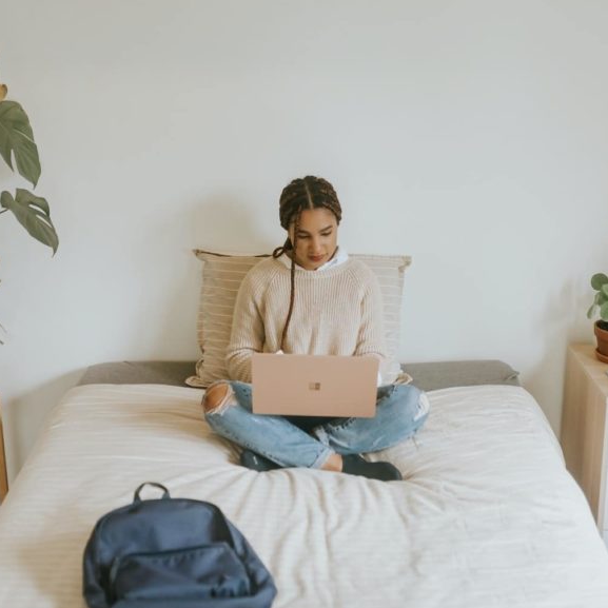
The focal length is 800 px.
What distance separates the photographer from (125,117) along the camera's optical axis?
2.22m

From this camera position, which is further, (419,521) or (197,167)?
(197,167)

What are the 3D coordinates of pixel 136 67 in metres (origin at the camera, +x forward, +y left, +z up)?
(2.19, 0.46, 0.65)

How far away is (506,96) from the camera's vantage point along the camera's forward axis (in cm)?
222

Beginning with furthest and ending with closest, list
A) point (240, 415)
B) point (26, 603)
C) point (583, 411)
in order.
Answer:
point (583, 411)
point (240, 415)
point (26, 603)

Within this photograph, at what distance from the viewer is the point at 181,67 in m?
2.19

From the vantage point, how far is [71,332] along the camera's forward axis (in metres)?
2.40

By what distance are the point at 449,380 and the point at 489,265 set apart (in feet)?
1.22

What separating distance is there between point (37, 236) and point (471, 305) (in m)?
1.24

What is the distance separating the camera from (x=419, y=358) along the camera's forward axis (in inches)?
96.1

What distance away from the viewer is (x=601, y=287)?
2.19m

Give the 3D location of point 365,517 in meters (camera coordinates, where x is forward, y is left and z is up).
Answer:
(1.55, -0.12, -0.41)

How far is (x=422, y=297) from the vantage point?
93.8 inches

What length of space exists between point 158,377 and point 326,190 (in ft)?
2.37

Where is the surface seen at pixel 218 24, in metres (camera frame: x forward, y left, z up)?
(2.16, 0.23, 0.76)

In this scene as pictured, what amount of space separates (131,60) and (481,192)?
41.1 inches

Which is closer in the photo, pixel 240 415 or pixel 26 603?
pixel 26 603

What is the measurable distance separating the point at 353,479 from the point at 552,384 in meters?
1.00

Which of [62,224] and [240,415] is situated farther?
[62,224]

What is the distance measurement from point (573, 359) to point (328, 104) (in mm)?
1021

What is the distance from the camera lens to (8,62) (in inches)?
86.0

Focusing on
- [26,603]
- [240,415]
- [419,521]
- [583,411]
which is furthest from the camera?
[583,411]

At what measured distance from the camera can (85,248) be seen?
2.32 metres
